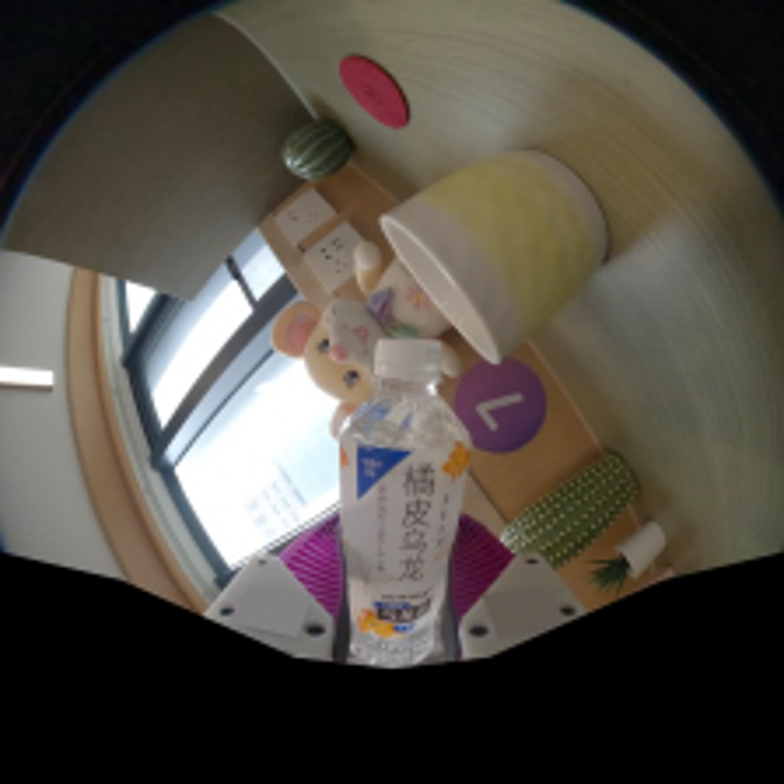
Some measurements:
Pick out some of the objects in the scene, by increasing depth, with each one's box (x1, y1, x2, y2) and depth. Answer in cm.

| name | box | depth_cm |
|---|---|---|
| yellow white cup | [382, 150, 609, 364] | 9.8 |
| green cactus | [500, 452, 640, 567] | 26.5 |
| dark green striped ball | [284, 119, 354, 182] | 29.7 |
| plush mouse toy | [326, 242, 462, 378] | 30.0 |
| plush mouse toy | [273, 301, 371, 434] | 35.0 |
| purple round coaster | [455, 360, 546, 452] | 36.2 |
| white power outlet | [304, 220, 360, 294] | 41.1 |
| white power outlet | [273, 189, 336, 245] | 42.4 |

